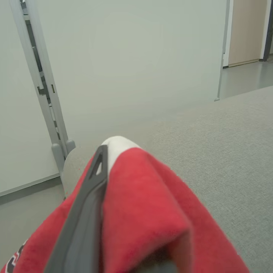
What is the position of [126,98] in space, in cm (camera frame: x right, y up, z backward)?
(-5.1, 18.6, -90.7)

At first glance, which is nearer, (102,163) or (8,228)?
(102,163)

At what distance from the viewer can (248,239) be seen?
10.34 inches

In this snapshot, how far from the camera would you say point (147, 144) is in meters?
0.48

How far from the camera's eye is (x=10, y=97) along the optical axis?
651mm

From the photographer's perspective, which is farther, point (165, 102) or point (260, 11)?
point (260, 11)

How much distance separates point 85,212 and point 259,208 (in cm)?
32.0

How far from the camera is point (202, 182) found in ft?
1.15

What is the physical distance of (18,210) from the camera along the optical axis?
0.74 m

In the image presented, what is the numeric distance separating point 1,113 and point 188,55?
0.93m

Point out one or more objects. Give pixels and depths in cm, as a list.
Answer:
- jersey (149, 212): 6.2 cm
- seat (259, 151): 42.3 cm

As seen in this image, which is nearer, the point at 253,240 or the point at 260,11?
the point at 253,240

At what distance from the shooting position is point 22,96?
0.67 m

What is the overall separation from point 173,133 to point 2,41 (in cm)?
66.5

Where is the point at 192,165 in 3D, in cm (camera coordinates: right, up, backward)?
(10.9, -5.8, -39.2)

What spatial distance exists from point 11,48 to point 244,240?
823mm

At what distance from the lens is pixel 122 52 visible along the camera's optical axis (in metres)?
0.82

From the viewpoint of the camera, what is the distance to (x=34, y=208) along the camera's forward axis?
75.5 cm
